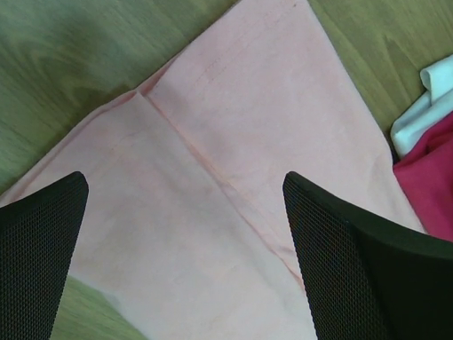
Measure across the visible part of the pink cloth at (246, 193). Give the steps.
Physical span ~ 22.0 cm
Edges: (111, 301), (363, 102)
Span in pixels = sqrt((363 - 111)**2 + (301 - 102)**2) = 321 px
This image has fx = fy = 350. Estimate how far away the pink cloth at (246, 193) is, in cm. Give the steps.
Distance = focal length * physical span / span in pixels = 350 * 22.0 / 321 = 24.0 cm
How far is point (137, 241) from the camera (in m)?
0.217
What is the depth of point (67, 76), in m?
0.180
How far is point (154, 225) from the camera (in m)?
0.218
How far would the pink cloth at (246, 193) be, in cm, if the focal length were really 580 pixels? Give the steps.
Distance = focal length * physical span / span in pixels = 580 * 22.0 / 321 = 39.8 cm
